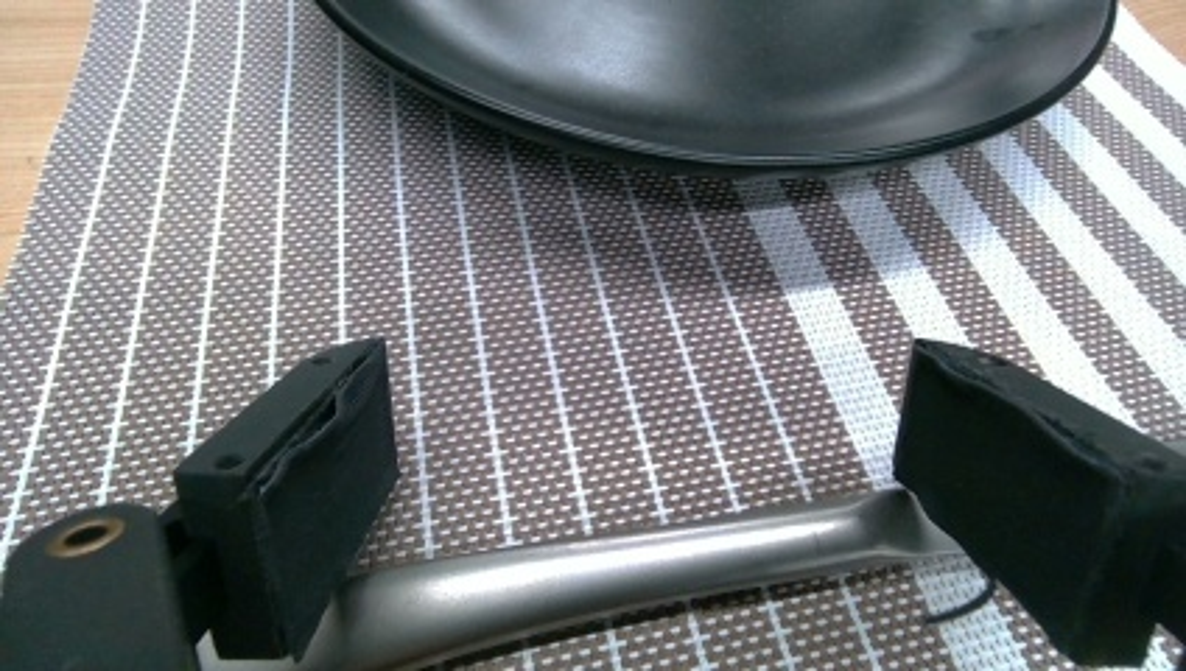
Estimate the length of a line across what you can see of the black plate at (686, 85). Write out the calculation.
Physical size ≈ 13.4 cm
Edge pixels: (418, 86), (1075, 86)
Size in pixels = 1075 - 418 = 657 px
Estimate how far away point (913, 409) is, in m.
0.085
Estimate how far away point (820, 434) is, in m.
0.110
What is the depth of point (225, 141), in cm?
14.1
